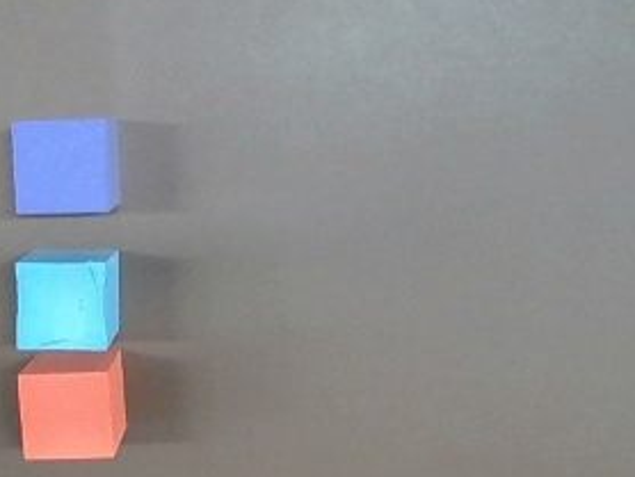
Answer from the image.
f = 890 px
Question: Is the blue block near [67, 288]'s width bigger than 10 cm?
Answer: nope

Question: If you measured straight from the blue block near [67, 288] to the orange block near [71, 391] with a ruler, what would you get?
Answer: 7.0 cm

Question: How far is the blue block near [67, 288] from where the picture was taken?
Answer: 57.7 cm

